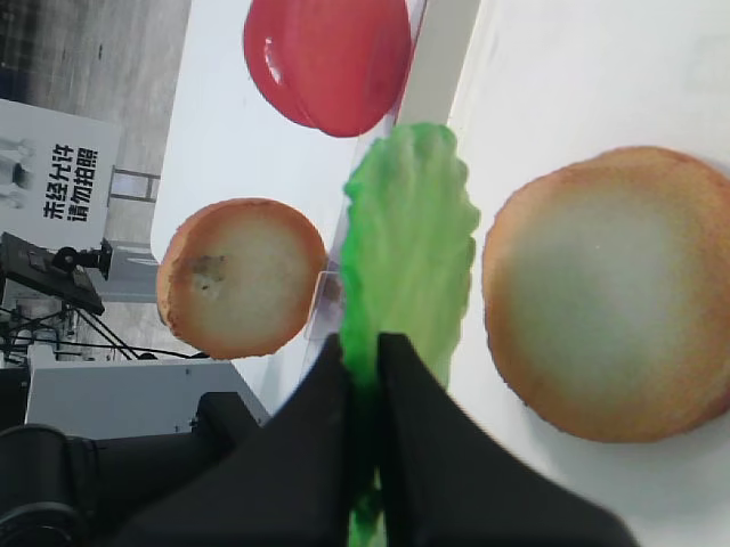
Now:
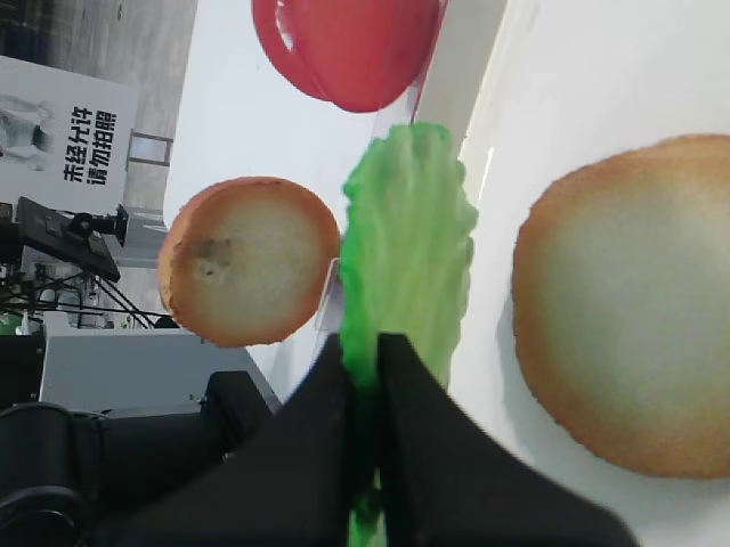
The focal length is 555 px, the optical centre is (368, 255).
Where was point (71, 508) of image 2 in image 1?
[68, 525]
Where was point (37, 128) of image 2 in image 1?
[17, 165]
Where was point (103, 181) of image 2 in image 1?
[84, 218]
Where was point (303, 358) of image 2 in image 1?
[293, 372]
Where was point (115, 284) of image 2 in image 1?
[99, 317]
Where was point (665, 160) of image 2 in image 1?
[604, 168]
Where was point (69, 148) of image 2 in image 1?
[49, 185]
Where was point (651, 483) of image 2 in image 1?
[608, 452]
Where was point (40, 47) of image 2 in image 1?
[19, 86]
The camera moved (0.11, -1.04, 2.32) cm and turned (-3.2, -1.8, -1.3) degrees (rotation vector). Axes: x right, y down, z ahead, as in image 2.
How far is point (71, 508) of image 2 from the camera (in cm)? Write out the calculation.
Match in image 1: (68, 525)
Lens distortion: small
Without the rotation = (68, 525) rotated by (3.2, 1.8, 1.3) degrees = (92, 477)
Shift in y = 477 - 508 = -31 px
Pixels from centre = 477 - 255 = 222 px
Depth = (focal length * move down - pixels from centre * move ahead) / shift = (555 * (-1.04) - 222 * 2.32) / (-31) = (-577.2 - 515.04) / (-31) = -1092.24 / (-31) = 35.2 cm
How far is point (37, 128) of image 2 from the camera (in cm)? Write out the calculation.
Match in image 1: (17, 165)
Lens distortion: small
Without the rotation = (17, 165) rotated by (3.2, 1.8, 1.3) degrees = (40, 127)
Shift in x = 40 - 37 = 3 px, too small to triangulate
Estimated depth ≈ 271.2 cm
